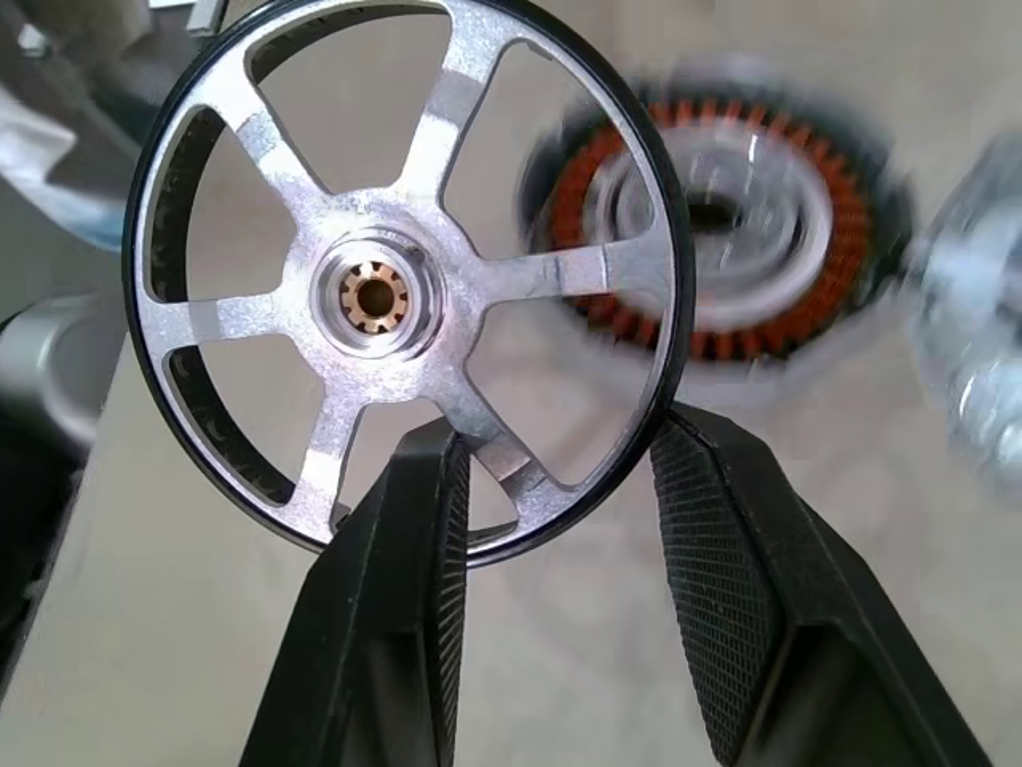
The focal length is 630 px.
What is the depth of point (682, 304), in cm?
8.7
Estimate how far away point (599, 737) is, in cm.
13.9
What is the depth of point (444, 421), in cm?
9.3
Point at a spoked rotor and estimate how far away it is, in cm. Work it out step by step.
Location: (406, 272)
Edges: (126, 282), (693, 282)
Apparent size = 693 - 126 = 567 px
True size ≈ 8.2 cm
Distance from the camera = focal length × true size / apparent size = 630 × 8.2 / 567 = 9.1 cm
